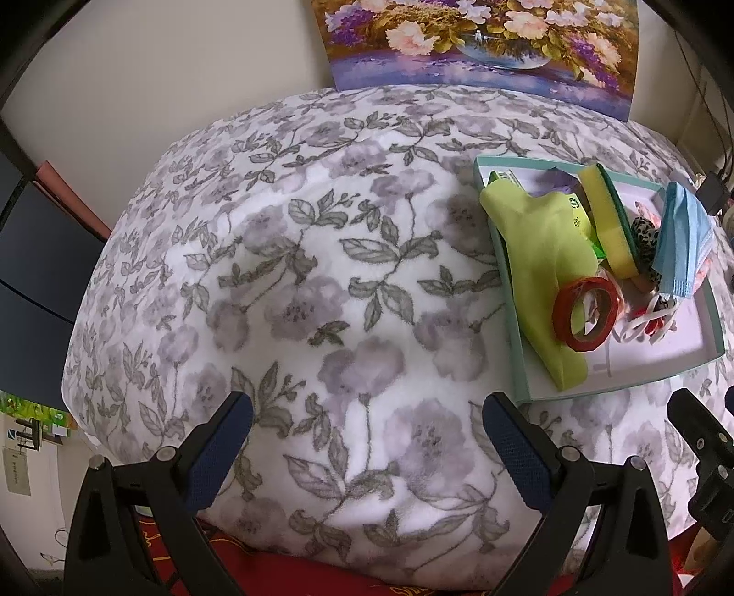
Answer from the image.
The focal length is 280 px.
What's the depth to the lid near (514, 298)?
(A) 14.5 inches
(B) 6.9 inches
Answer: (B)
how much farther is point (149, 168) compared to point (508, 108)
(A) 6.2 inches
(B) 25.3 inches
(C) 12.5 inches
Answer: (C)
What's the camera depth reading for point (218, 435)?
(A) 3.1 inches
(B) 1.1 inches
(C) 1.8 inches
Answer: (A)
Can you tell how far point (465, 94) is from the camera?
(A) 79.4 inches
(B) 13.3 inches
(C) 43.8 inches
(D) 24.2 inches
Answer: (B)
Please report the distance between the lens and point (397, 215).
(A) 48.6 inches
(B) 105.1 inches
(C) 10.4 inches
(D) 22.5 inches
Answer: (C)
What's the depth to point (536, 148)?
(A) 43.6 inches
(B) 16.9 inches
(C) 27.2 inches
(D) 10.6 inches
Answer: (D)
What is the depth value of point (158, 402)?
(A) 2.4 inches
(B) 9.5 inches
(C) 6.0 inches
(D) 3.8 inches
Answer: (B)
